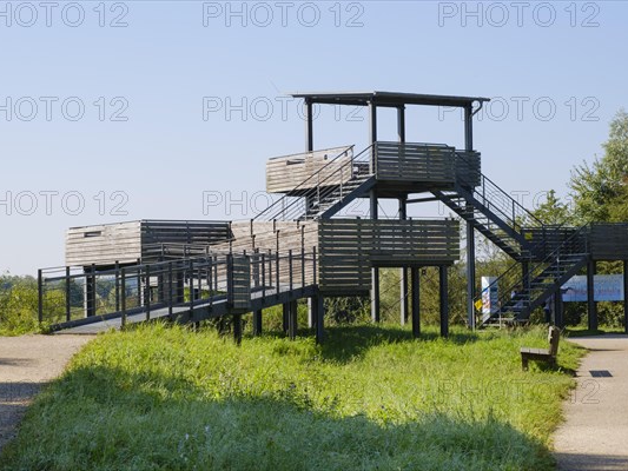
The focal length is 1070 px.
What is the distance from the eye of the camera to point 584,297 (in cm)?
4124

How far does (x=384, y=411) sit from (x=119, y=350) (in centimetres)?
419

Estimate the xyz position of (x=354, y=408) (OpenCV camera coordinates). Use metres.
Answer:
(0.56, 2.41, 14.99)

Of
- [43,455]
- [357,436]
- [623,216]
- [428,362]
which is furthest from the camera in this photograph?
[623,216]

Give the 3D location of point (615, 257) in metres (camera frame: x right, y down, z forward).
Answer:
(10.32, 0.75, 36.74)

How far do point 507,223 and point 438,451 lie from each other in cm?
2520

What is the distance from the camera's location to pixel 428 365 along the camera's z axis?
2255 centimetres

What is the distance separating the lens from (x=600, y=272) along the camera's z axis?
49.9m

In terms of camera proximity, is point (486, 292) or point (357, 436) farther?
point (486, 292)

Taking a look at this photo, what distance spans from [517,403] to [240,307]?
9.39m

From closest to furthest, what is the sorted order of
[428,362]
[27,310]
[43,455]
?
1. [43,455]
2. [428,362]
3. [27,310]

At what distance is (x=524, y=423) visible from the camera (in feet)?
45.2

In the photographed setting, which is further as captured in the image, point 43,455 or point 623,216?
point 623,216

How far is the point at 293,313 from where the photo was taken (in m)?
29.2

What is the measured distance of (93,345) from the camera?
16.7 metres

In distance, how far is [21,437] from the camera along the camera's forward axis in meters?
10.8

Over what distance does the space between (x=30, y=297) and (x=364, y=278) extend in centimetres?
2070

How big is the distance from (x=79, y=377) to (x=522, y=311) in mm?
21907

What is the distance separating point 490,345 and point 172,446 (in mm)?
16193

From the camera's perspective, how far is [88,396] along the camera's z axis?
513 inches

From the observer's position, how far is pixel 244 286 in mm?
23897

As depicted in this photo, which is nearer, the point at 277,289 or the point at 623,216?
the point at 277,289

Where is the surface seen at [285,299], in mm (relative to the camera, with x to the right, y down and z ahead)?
(-716, 1626, 27222)
